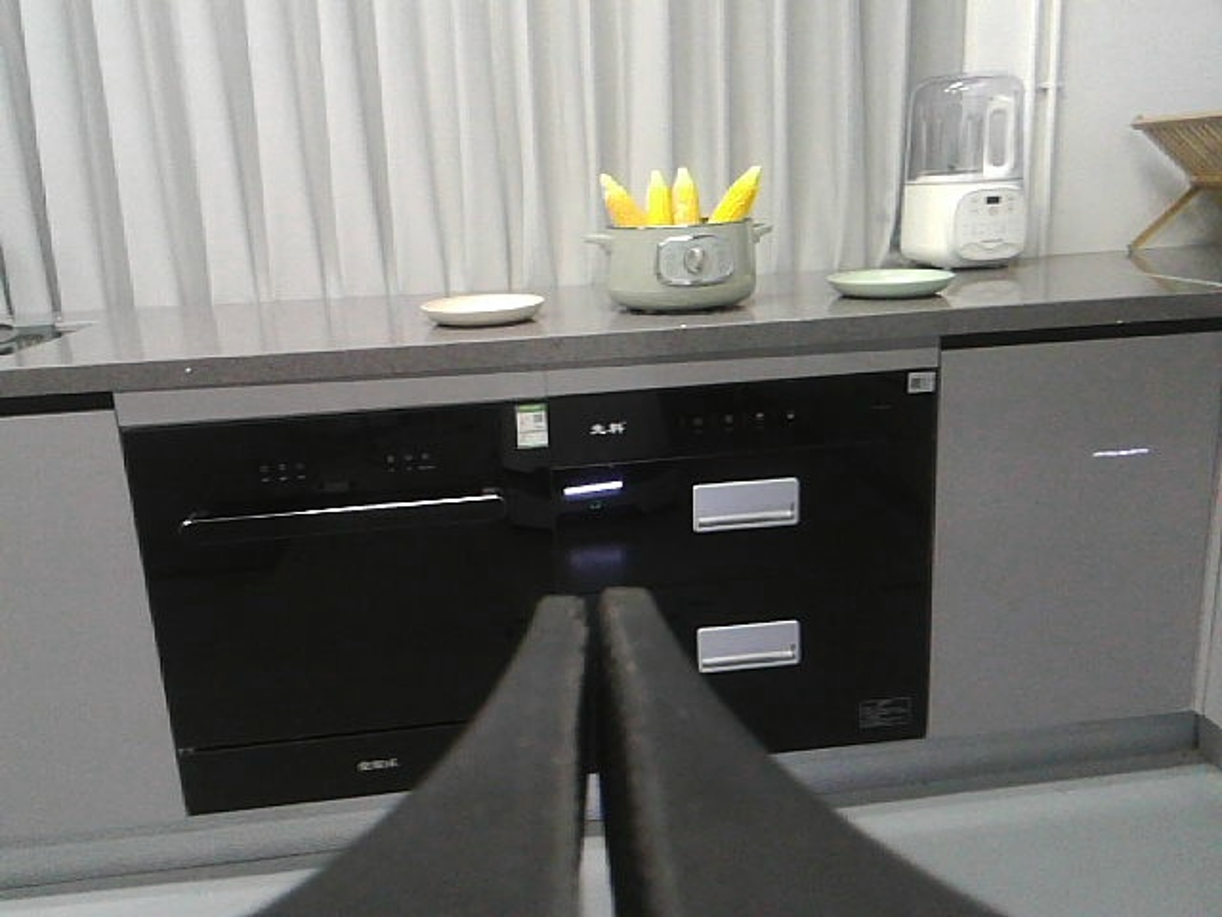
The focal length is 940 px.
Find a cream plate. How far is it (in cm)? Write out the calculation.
Pixel: (482, 308)
Endpoints: (422, 313), (539, 308)
Apparent span = sqrt((539 - 422)^2 + (313 - 308)^2) = 117 px
Actual span: about 17.7 cm
Depth = focal length * actual span / apparent span = 940 * 17.7 / 117 = 142.2 cm
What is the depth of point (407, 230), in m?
1.87
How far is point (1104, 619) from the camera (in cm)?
154.0
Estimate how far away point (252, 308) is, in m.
1.77
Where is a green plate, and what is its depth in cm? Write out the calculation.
Pixel: (890, 283)
Endpoints: (829, 283), (949, 283)
Apparent span = 949 - 829 = 120 px
Actual span: about 18.2 cm
Depth = focal length * actual span / apparent span = 940 * 18.2 / 120 = 142.6 cm
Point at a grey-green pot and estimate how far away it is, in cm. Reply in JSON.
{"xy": [673, 268], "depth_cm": 140.6}
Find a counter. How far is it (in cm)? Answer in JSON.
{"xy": [573, 344], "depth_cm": 132.5}
